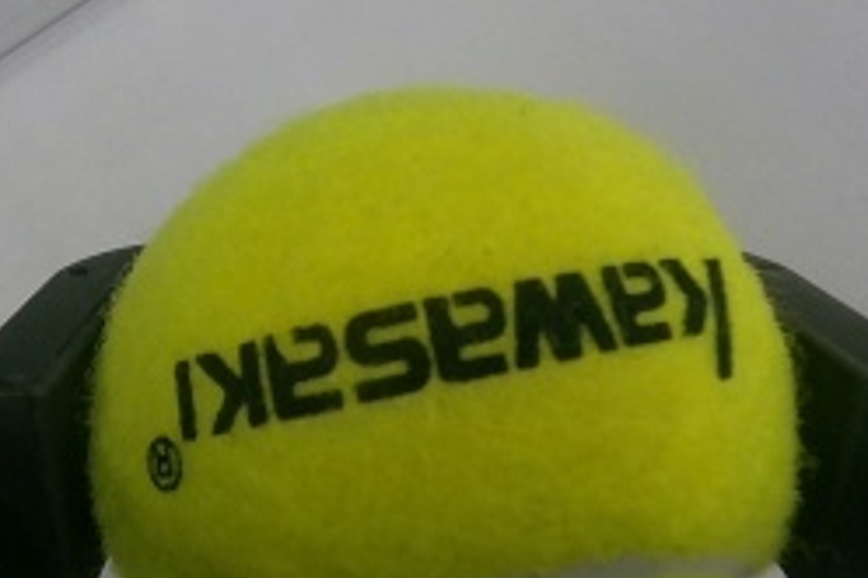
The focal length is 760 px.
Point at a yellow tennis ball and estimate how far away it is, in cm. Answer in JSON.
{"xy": [446, 443], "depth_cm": 5.8}
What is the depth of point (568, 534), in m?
0.058
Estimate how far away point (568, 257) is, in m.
0.061
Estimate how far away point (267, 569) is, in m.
0.060
